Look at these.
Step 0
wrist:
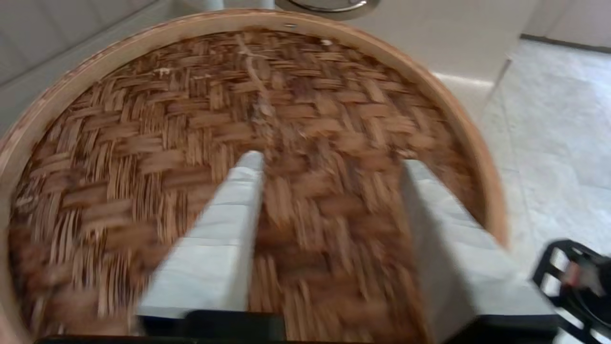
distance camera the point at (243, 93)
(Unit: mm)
203 mm.
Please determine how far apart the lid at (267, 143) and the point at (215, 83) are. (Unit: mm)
65 mm.
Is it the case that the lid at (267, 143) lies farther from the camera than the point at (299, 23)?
No.
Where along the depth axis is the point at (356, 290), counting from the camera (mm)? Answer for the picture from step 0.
139 mm.
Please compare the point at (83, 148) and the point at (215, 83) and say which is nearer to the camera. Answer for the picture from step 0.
The point at (83, 148).
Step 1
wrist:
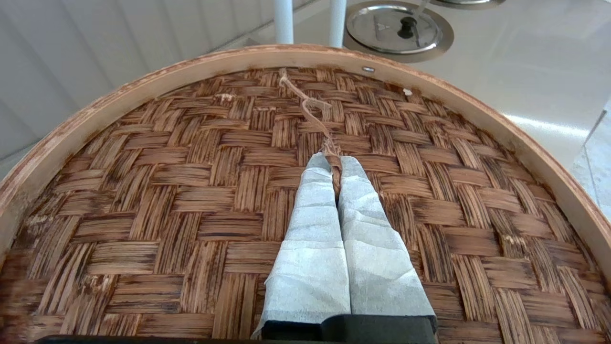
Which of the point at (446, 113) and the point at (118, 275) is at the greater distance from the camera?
The point at (446, 113).
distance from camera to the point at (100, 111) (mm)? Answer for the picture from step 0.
193 mm.
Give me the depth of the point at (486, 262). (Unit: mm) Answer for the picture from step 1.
140 mm.
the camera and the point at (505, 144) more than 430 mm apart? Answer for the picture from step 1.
No.
